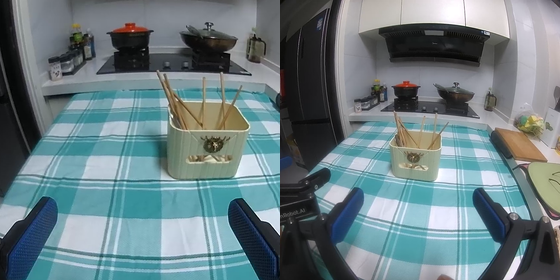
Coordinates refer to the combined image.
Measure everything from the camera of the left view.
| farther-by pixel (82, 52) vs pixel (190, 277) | 0.902 m. |
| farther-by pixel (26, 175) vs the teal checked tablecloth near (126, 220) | 0.099 m. |
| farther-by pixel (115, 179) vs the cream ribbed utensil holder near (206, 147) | 0.066 m. |
